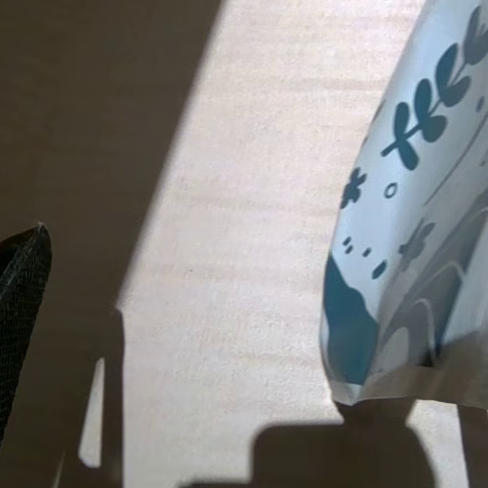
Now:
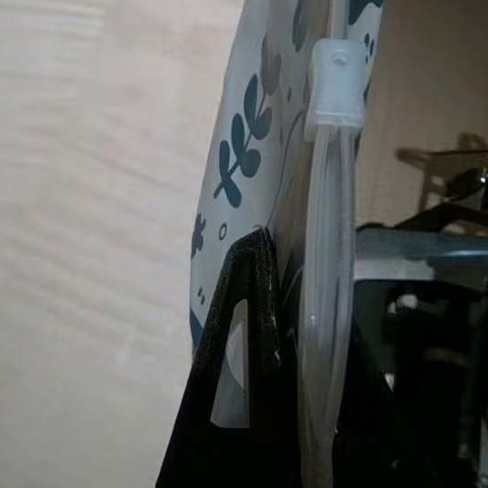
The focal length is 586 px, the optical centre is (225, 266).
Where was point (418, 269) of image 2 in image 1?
out of view
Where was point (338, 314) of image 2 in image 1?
on the gripper
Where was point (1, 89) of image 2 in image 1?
[324, 106]
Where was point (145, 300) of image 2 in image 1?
out of view
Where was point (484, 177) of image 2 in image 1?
out of view
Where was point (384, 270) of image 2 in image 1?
out of view
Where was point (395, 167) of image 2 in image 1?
out of view
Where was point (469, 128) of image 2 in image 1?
out of view
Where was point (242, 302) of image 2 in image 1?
on the gripper
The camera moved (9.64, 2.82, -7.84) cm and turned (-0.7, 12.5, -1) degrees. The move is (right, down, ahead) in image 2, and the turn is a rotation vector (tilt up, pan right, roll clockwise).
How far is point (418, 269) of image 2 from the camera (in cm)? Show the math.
Same point in image 1: out of view, so can't triangulate
Depth ≈ 84.0 cm
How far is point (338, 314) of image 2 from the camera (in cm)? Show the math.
Same point in image 1: it moves with the camera, so can't triangulate
Depth ≈ 7.4 cm
